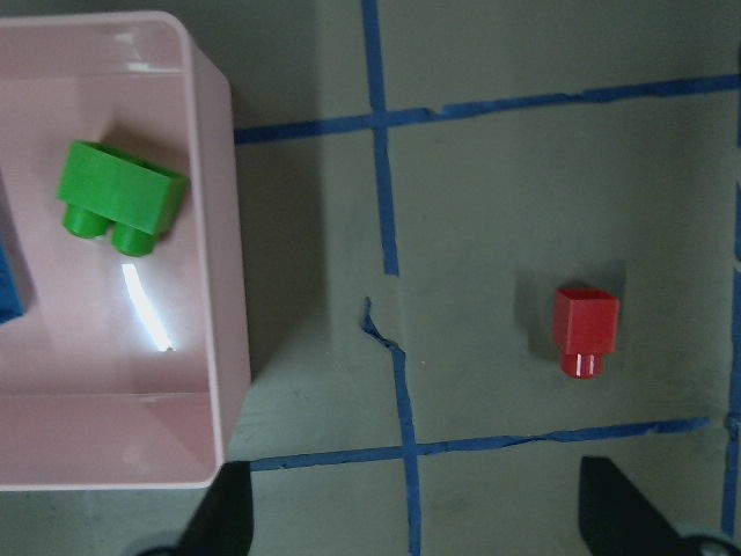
In standard image pixel coordinates, would the check x(the green block at (109, 185)) < x(the red block at (585, 315)) pass?
A: no B: yes
Answer:
B
Compared with the red block at (585, 315), does the green block at (109, 185) have more room between it and the photo's top edge?
A: yes B: no
Answer:
B
Listing the red block at (585, 315) and the green block at (109, 185) by position from left to right, someone accidentally reversed the order. Which ended up last, the red block at (585, 315) or the green block at (109, 185)?
A: the green block B: the red block
Answer:
A
